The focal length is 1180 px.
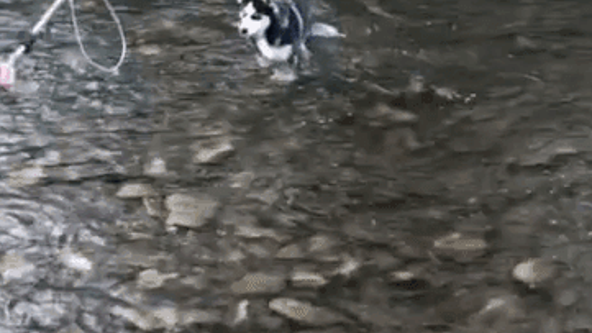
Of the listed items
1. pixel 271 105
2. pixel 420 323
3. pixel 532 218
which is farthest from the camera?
pixel 271 105

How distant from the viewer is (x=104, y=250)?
7.22m

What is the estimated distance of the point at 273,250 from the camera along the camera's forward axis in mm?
7337

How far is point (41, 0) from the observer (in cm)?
1243

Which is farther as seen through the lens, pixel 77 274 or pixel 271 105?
pixel 271 105

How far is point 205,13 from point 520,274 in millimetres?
5988

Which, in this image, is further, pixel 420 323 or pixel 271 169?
pixel 271 169

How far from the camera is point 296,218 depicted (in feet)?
25.5

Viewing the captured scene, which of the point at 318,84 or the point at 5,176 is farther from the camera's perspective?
the point at 318,84

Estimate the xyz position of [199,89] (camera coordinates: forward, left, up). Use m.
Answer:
(10.08, 0.83, 0.66)

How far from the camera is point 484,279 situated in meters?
7.02

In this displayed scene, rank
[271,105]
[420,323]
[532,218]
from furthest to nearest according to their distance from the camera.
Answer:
[271,105] → [532,218] → [420,323]

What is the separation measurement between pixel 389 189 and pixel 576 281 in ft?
5.60

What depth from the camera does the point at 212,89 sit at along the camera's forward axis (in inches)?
397

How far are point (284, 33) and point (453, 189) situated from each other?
8.95 feet

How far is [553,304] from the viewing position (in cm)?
672

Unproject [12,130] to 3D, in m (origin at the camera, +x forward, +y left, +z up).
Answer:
(9.06, 2.20, 0.28)

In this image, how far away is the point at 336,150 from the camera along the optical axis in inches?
352

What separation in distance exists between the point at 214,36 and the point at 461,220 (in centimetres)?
443

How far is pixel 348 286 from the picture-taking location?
693 centimetres

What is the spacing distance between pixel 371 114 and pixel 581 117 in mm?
1688

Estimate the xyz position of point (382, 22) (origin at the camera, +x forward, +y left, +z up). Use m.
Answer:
(12.11, -0.89, 1.49)

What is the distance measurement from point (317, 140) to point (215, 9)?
3.67 meters
